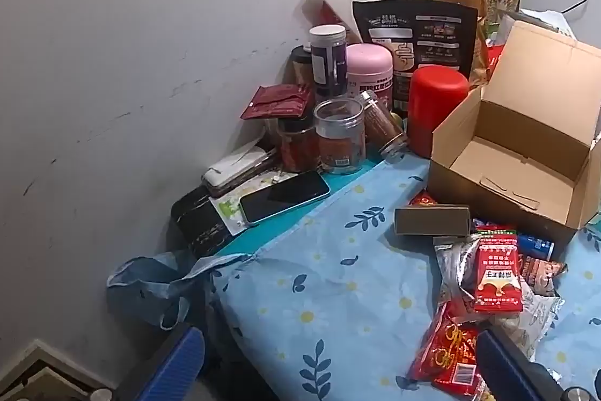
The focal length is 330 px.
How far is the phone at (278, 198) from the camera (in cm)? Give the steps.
Real span: about 14.4 cm
Opposite edges: (243, 213), (324, 179)
Apparent span = sqrt((324 - 243)^2 + (213 - 179)^2) = 88 px
Depth = focal length * real span / apparent span = 330 * 14.4 / 88 = 54.0 cm
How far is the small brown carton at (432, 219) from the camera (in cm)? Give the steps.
Real span: about 10.2 cm
Opposite edges: (394, 218), (471, 221)
Apparent span = sqrt((471 - 394)^2 + (221 - 218)^2) = 77 px
Depth = focal length * real span / apparent span = 330 * 10.2 / 77 = 43.7 cm
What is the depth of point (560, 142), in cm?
48.5
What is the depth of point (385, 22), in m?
0.534
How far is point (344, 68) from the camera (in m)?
0.494
